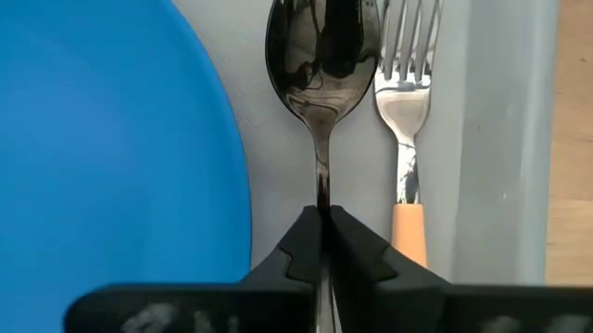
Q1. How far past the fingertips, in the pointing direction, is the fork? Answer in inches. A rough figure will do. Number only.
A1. 2

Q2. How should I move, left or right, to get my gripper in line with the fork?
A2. right

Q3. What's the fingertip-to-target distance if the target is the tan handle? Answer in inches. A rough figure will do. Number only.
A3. 2

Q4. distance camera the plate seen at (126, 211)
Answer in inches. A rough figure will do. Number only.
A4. 5

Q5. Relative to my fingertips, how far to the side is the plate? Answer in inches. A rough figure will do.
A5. left by 3

